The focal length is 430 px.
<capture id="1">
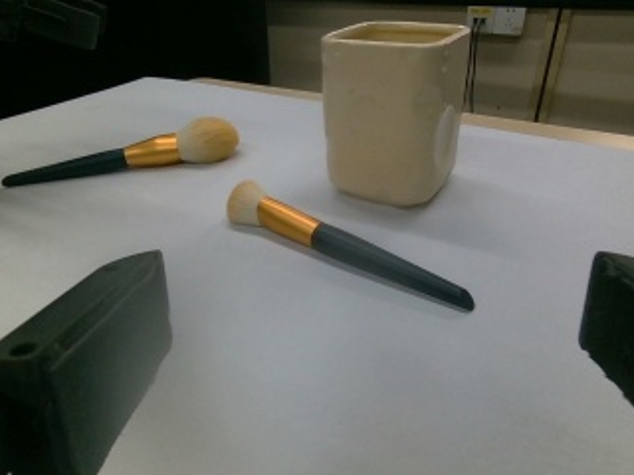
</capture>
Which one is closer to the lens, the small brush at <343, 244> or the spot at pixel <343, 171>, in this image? The small brush at <343, 244>
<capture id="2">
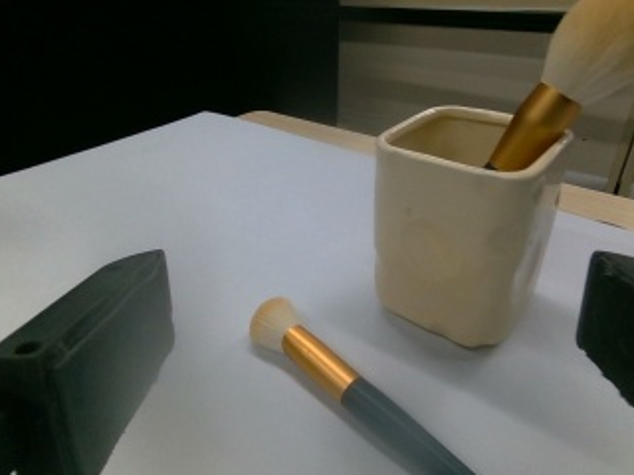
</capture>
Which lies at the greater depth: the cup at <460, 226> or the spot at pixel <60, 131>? The spot at pixel <60, 131>
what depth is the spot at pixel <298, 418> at 20.8 cm
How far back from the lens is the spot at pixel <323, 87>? 137.5 cm
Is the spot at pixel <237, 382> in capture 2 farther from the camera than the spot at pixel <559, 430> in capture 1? Yes
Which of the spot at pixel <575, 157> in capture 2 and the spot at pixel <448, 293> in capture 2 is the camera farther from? The spot at pixel <575, 157> in capture 2
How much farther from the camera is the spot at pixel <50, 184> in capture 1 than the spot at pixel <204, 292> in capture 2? 7.2 cm
